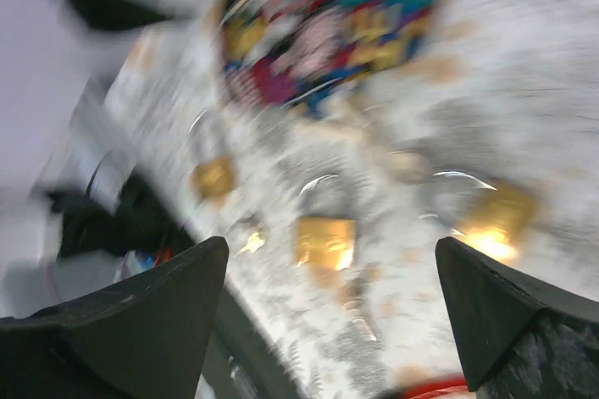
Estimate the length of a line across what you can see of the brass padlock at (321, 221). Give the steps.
True size: about 6.4 cm
Edge pixels: (298, 219), (355, 224)
Apparent size = sqrt((355 - 298)^2 + (224 - 219)^2) = 57 px
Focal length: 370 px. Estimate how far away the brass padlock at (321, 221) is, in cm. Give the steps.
Distance = focal length * true size / apparent size = 370 * 6.4 / 57 = 41.5 cm
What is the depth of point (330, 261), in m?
0.38
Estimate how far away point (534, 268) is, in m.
0.31
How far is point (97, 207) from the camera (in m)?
0.41
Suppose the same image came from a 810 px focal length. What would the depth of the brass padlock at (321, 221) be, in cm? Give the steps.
Distance = focal length * true size / apparent size = 810 * 6.4 / 57 = 90.9 cm
